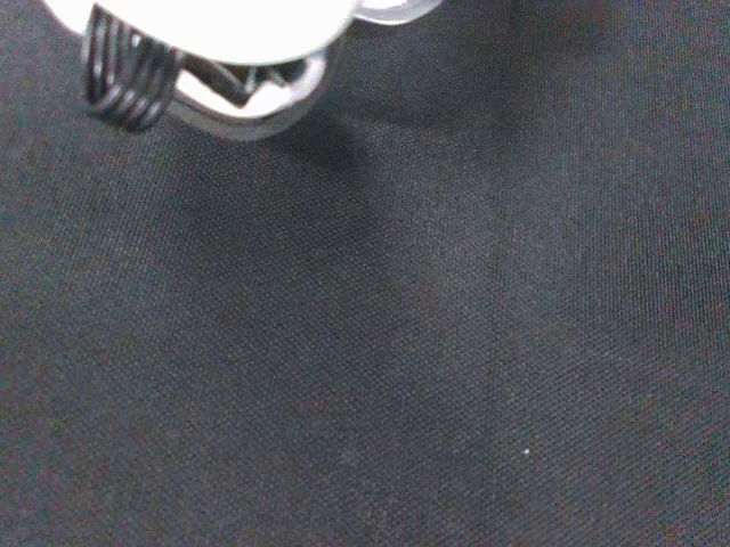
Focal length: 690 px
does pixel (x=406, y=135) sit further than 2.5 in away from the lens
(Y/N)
Y.
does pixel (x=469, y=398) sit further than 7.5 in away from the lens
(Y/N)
N.
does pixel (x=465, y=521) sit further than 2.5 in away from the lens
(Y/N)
Y.
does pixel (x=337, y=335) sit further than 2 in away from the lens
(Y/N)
Y.
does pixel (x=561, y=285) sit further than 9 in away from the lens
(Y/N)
N.
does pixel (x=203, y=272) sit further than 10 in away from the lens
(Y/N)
N.
